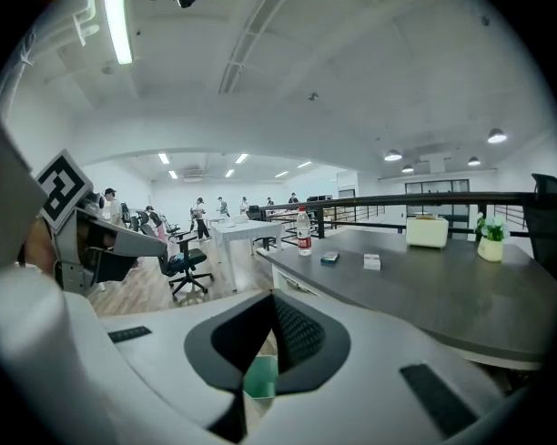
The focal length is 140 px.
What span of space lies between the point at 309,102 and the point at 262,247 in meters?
3.280

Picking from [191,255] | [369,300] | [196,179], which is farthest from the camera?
[196,179]

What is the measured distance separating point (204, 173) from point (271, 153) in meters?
3.859

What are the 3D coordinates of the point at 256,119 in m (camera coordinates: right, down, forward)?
(-0.396, -1.885, 2.155)

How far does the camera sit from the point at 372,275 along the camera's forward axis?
0.378m

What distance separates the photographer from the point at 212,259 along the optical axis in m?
2.504

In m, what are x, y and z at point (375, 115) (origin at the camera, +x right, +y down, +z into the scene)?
(2.318, -2.520, 2.381)

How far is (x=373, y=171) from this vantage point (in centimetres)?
455.9

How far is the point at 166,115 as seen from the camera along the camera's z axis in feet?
4.789

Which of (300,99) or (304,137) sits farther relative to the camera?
(304,137)

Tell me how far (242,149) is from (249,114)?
0.694 metres

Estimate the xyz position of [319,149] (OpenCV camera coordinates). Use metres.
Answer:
(1.016, -1.765, 3.058)

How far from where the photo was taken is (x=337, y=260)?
530 millimetres

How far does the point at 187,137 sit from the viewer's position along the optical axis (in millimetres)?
1717

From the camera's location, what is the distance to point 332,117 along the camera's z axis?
265.6 centimetres

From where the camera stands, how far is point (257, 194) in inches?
222.43

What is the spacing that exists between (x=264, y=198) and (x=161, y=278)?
4.637 m

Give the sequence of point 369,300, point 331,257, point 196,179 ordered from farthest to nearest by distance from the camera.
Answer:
point 196,179 → point 331,257 → point 369,300

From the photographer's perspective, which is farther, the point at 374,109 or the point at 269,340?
the point at 374,109

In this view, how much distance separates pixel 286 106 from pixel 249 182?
11.734 feet

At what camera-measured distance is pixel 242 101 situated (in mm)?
1943

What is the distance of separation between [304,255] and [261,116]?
267.5 centimetres
